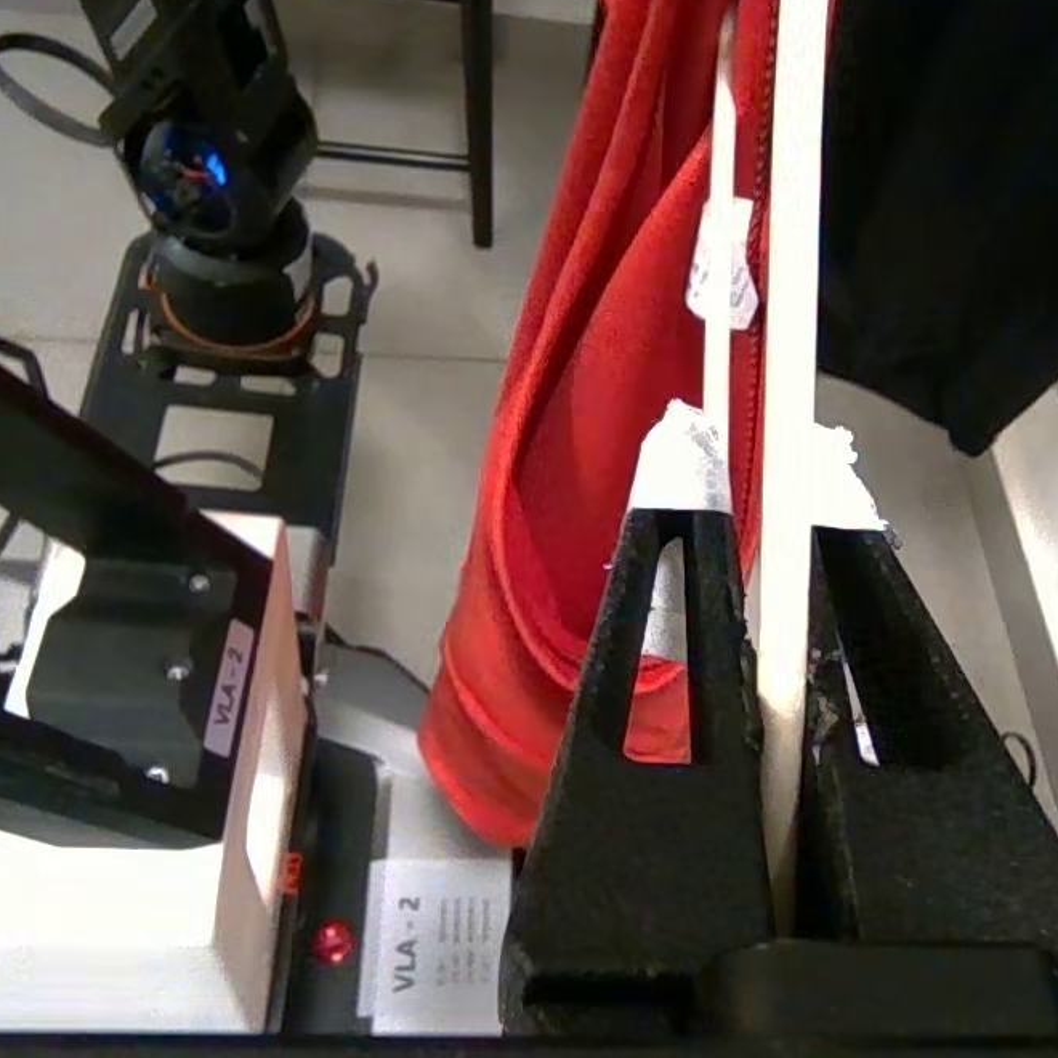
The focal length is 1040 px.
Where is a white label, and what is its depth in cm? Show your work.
Location: (226, 702)
Edges: (215, 754), (246, 623)
Apparent size = sqrt((246 - 215)**2 + (754 - 623)**2) = 135 px
Physical size ~ 4.0 cm
Depth = focal length * physical size / apparent size = 1040 * 4.0 / 135 = 30.8 cm
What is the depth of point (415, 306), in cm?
135.3
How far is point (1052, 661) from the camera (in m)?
1.14
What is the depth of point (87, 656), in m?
0.29
